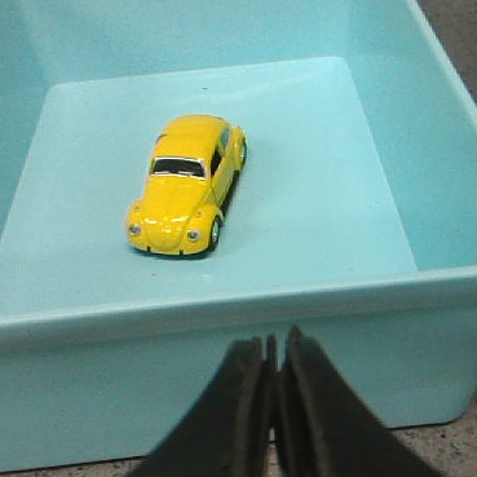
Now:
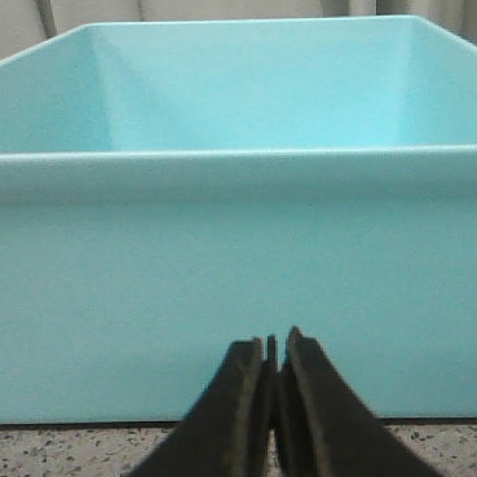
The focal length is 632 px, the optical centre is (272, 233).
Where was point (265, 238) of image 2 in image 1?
[214, 350]
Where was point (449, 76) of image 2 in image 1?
[392, 20]
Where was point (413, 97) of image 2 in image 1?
[358, 9]
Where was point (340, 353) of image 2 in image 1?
hidden
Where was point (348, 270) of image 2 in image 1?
hidden
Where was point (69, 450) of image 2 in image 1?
out of view
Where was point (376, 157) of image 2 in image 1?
[310, 295]
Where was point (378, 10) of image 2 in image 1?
out of view
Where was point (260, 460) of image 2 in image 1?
on the gripper
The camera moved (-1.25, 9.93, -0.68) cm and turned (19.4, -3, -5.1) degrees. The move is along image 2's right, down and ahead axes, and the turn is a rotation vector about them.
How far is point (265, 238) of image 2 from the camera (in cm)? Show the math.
Match in image 1: (214, 350)
Lens distortion: small
Corrected for the turn = (214, 350) rotated by (-19.4, 3, 5.1) degrees = (220, 590)
Shift in y = 590 - 238 = 352 px
Pixels from centre = 590 - 233 = 357 px
Depth = (focal length * move down - pixels from centre * move ahead) / shift = (632 * 9.93 - 357 * (-0.68)) / 352 = (6275.76 - (-242.76)) / 352 = 6518.52 / 352 = 18.5 cm
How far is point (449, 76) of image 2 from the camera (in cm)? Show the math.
Match in image 1: (392, 20)
Lens distortion: small
Corrected for the turn = (392, 20) rotated by (-19.4, 3, 5.1) degrees = (428, 253)
Shift in y = 253 - 76 = 177 px
Pixels from centre = 253 - 233 = 20 px
Depth = (focal length * move down - pixels from centre * move ahead) / shift = (632 * 9.93 - 20 * (-0.68)) / 177 = (6275.76 - (-13.6)) / 177 = 6289.36 / 177 = 35.5 cm
